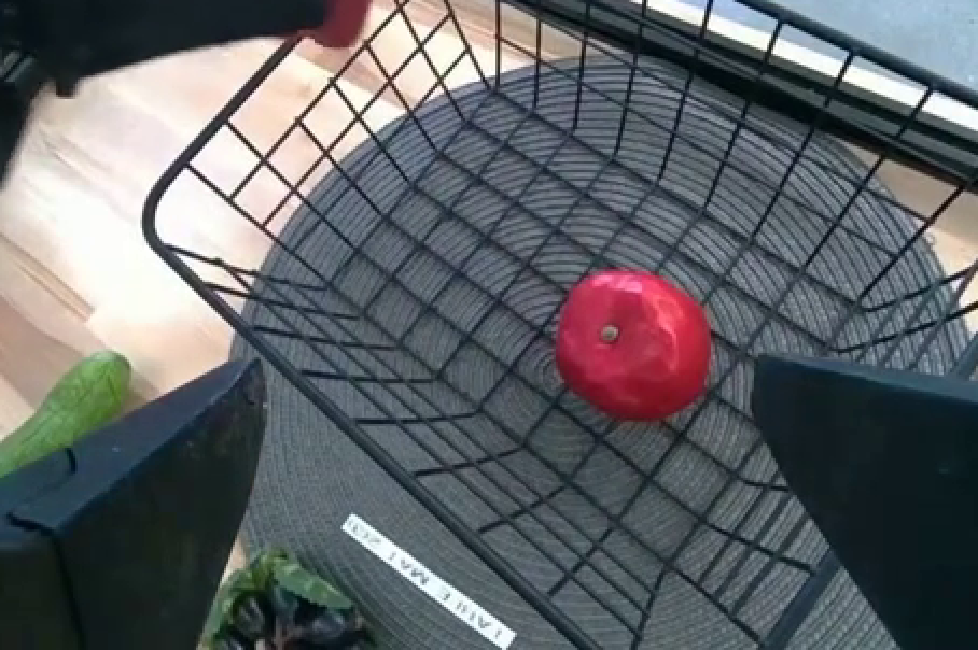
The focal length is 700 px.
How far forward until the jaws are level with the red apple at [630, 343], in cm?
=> 16.8 cm.
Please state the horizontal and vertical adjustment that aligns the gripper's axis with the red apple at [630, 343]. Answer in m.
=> 0.065 m to the right; 0.079 m down.
